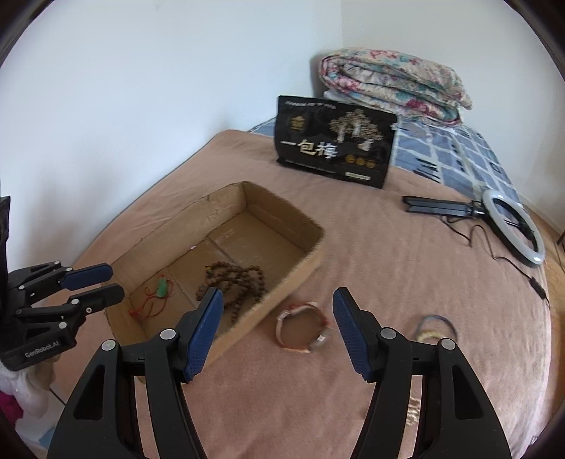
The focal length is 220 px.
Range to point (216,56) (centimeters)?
42.2 cm

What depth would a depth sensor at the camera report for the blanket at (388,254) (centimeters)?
28.5 cm

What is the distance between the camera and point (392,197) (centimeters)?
37.0 cm

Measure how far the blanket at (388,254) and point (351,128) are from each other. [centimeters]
22.9 cm

